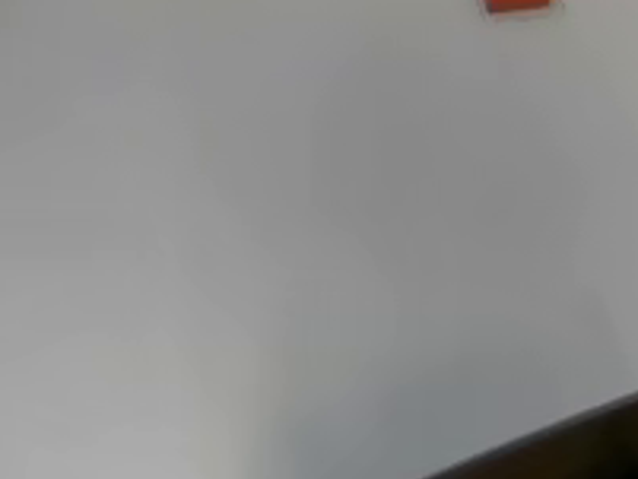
How far away does the spot at pixel [103, 131] sit from the point where this was shot? 466 millimeters.
Distance of the spot at pixel [598, 61] from the lens? 467 millimeters.
Give me the range from the camera to the spot at pixel [87, 287]. 433 millimeters.
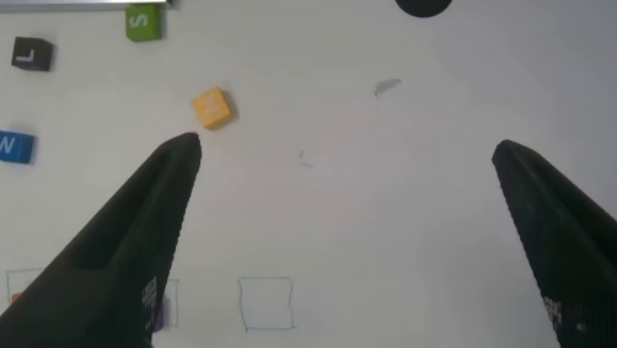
How far away does the spot at pixel [237, 67] sit from the point where this was shot? 392 millimeters.
Distance of the spot at pixel [145, 249] from the lens? 90 millimeters.
Give me the range from the camera to the spot at pixel [358, 129]. 378 millimeters.
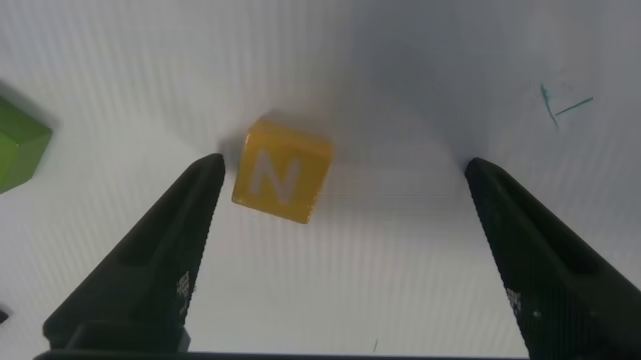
How far away does the spot at pixel [613, 252] sit from the point where this was shot? 133 millimeters.
Distance of the spot at pixel [322, 232] from the lens? 138 millimeters.
Give me the range from the camera to the spot at pixel [61, 53]. 113 millimeters.
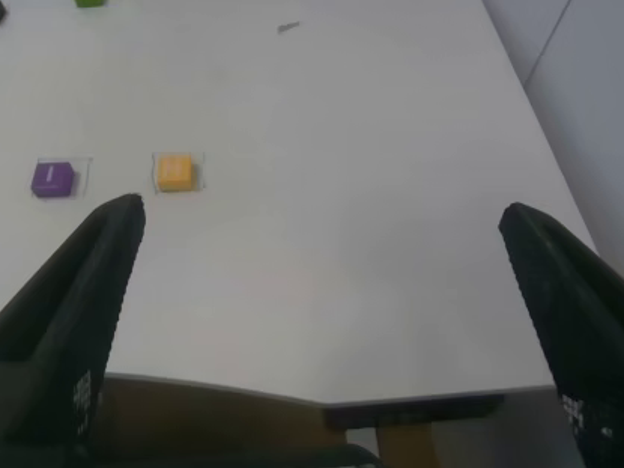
How far away does the spot at pixel [312, 331] sit from the point where this was shot? 380 millimeters.
Distance of the spot at pixel [81, 142] from the lens? 467 millimeters.
Give me the range from the camera to the spot at pixel [5, 243]. 406 millimeters.
